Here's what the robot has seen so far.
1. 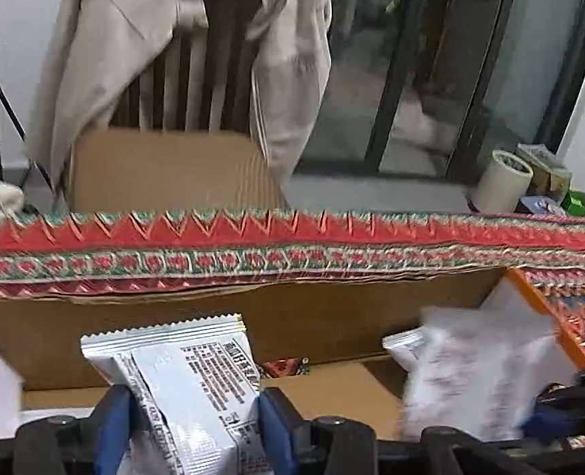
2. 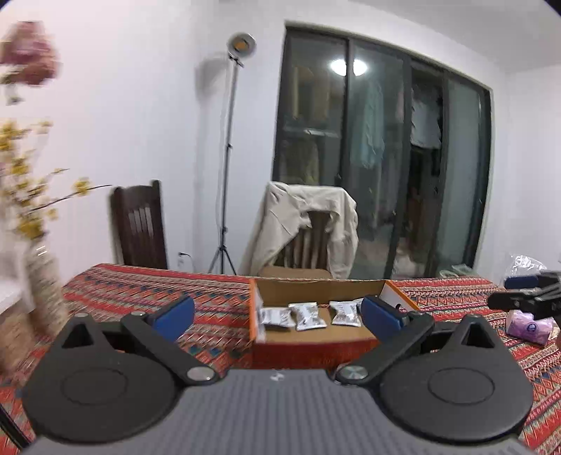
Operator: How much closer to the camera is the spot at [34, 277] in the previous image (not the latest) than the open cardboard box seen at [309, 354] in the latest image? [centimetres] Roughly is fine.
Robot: 6
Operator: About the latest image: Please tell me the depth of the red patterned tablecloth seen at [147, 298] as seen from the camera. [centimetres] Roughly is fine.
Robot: 55
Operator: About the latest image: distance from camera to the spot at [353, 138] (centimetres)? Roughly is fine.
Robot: 214
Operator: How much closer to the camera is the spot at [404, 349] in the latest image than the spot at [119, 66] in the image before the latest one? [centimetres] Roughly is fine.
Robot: 81
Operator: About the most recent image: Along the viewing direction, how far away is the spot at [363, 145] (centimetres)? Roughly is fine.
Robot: 218
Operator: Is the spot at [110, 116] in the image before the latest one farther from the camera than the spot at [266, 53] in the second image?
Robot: nope
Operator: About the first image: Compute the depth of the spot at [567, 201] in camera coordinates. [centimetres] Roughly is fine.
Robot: 211
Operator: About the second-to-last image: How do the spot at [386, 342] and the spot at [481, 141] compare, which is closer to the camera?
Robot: spot at [386, 342]
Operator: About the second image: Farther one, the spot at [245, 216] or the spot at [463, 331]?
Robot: spot at [245, 216]
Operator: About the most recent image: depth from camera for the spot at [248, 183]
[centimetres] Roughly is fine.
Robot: 194
